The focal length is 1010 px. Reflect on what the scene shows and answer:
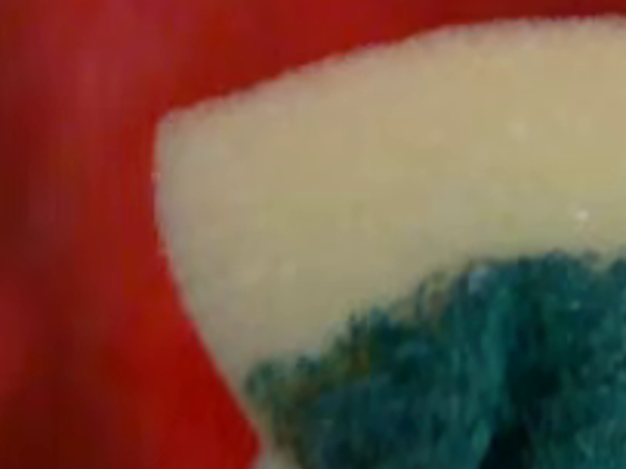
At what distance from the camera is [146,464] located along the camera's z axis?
0.439ft

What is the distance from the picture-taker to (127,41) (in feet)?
0.460

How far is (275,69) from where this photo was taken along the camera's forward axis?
0.140 meters

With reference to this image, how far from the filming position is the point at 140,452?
134 mm

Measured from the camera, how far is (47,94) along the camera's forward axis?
0.139 m

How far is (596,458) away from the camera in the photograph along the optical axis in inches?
2.72

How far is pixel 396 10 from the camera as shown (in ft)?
0.467

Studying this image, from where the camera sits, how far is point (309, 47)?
141 mm

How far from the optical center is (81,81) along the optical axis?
13.9cm
